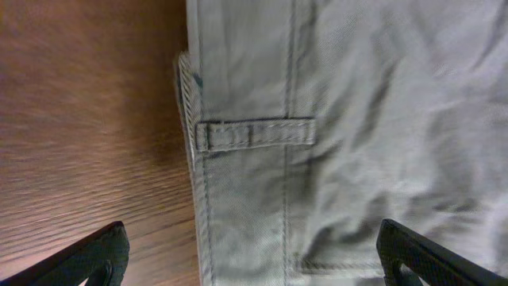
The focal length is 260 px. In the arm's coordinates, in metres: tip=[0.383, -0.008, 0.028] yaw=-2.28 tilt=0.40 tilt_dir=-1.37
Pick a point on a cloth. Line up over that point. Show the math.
Cloth: pixel (376, 71)
Where the gripper would land: (246, 224)
Offset right in the image ≈ 0.059 m
Offset up in the image ≈ 0.063 m
Image right, in the arm's axes = (cos(yaw), sin(yaw)) = (cos(-2.28), sin(-2.28)) = (-0.651, -0.759)
Image up, in the arm's axes = (-sin(yaw), cos(yaw)) = (0.759, -0.651)
Move = offset right × image right + offset up × image up = 0.059 × (-0.651, -0.759) + 0.063 × (0.759, -0.651) = (0.009, -0.086) m
Goal = tip + move = (0.383, -0.008) + (0.009, -0.086) = (0.392, -0.094) m
Length of the move = √(0.009² + (-0.086)²) = 0.086 m
Already lined up (within 0.02 m)? 0.086 ≥ 0.02, so no
